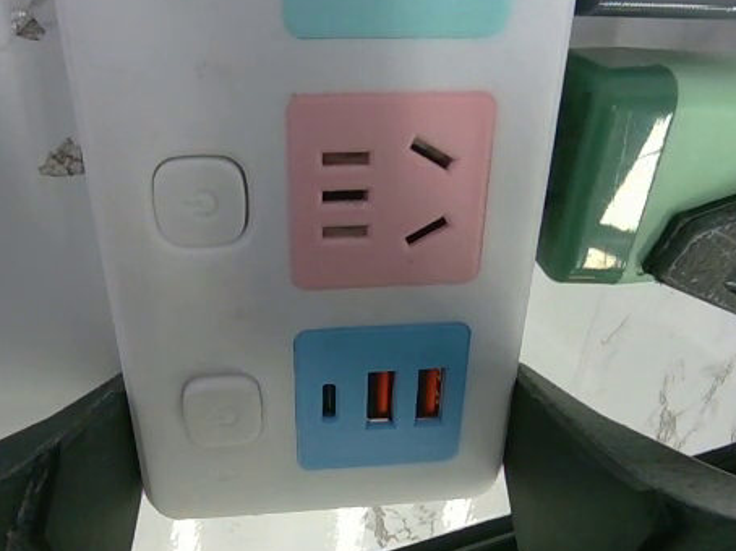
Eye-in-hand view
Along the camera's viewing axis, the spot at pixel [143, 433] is 119 mm out.
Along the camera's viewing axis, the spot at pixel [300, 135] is 100 mm out.
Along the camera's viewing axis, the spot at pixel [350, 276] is 112 mm out.
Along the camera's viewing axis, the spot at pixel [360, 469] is 132 mm out.
